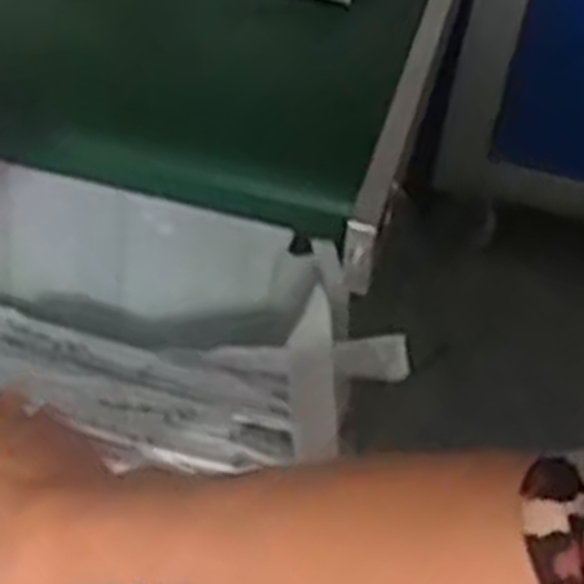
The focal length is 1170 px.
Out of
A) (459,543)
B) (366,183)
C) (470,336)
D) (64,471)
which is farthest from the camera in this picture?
(470,336)

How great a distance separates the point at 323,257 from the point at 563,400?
16.82 inches

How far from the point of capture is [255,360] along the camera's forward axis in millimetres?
732

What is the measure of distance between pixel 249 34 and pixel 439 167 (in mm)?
469

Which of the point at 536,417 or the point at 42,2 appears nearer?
the point at 42,2

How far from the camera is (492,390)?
3.433 feet

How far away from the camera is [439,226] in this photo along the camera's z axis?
1180 millimetres

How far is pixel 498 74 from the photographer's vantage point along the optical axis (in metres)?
1.092

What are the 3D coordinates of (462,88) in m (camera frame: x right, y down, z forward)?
(0.162, -0.193, 1.106)

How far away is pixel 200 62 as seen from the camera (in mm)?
716

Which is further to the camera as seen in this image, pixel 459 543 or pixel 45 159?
pixel 45 159

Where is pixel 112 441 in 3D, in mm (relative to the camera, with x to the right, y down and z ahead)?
(-99, 82, 650)

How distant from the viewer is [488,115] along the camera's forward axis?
3.657 ft

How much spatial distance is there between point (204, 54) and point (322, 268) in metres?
0.153

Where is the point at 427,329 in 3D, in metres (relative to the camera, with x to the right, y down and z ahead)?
(0.117, 0.032, 1.027)

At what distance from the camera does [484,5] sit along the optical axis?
104.6 centimetres

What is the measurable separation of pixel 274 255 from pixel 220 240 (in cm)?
3.7

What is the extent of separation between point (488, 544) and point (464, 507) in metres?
0.014

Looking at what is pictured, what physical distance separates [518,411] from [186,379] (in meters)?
0.424

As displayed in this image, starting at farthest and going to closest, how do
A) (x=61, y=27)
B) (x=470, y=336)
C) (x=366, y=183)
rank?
(x=470, y=336) > (x=61, y=27) > (x=366, y=183)

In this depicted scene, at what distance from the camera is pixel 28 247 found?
77.9cm

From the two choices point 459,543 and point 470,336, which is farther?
point 470,336

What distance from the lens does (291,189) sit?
0.642 metres
